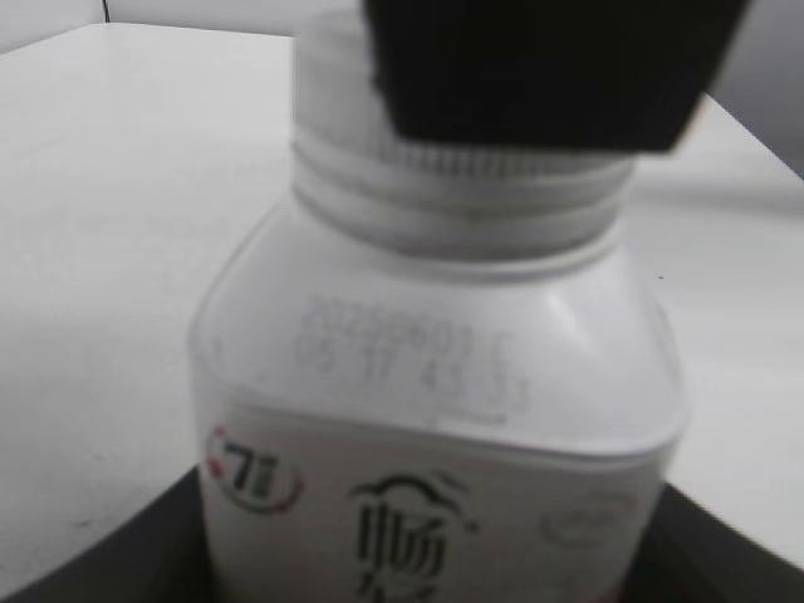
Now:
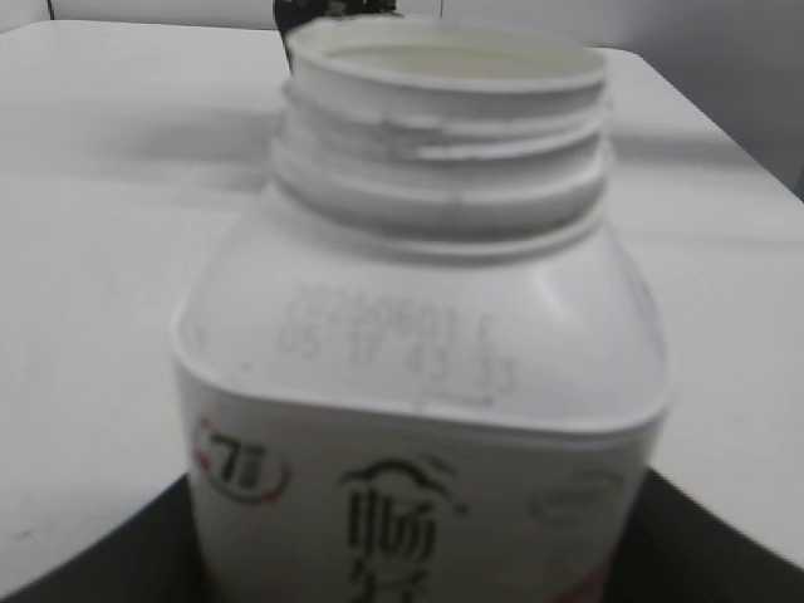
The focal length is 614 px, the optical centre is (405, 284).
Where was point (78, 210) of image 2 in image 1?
[134, 213]
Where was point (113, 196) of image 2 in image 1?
[167, 201]
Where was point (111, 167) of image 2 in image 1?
[165, 173]
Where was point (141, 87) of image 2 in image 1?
[194, 96]
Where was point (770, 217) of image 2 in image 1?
out of view
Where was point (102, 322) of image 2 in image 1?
[156, 322]
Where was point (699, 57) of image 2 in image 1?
[745, 81]
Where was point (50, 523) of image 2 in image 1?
[107, 514]
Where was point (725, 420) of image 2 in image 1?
[774, 449]
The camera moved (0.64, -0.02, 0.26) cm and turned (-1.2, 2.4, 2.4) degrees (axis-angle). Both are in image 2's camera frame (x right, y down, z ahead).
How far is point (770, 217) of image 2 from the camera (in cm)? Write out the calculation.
Match in image 1: out of view, so can't triangulate
Depth by eye ≈ 27.7 cm
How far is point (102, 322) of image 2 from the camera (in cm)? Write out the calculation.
Match in image 1: (156, 322)
Lens distortion: small
Without the rotation = (156, 322) rotated by (1.2, -2.4, -2.4) degrees = (127, 321)
Parallax in x = 127 - 102 = 25 px
Pixels from centre = 127 - 405 = -278 px
Depth = (focal length × move right - pixels from centre × move ahead) / parallax = (614 × 0.64 - (-278) × 0.26) / 25 = (392.96 - (-72.28)) / 25 = 465.24 / 25 = 18.6 cm
